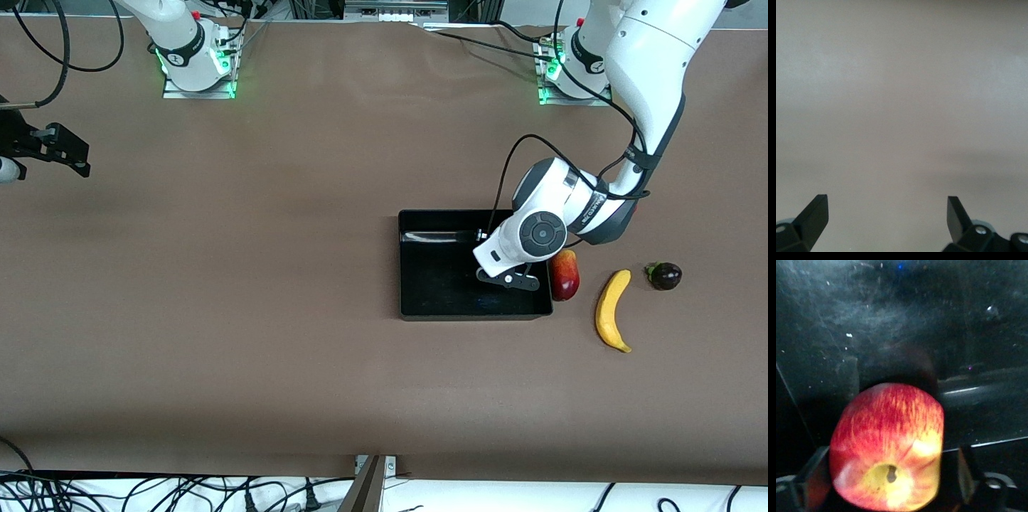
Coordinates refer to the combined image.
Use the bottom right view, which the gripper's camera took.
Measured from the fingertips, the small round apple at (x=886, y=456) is 3.2 cm away.
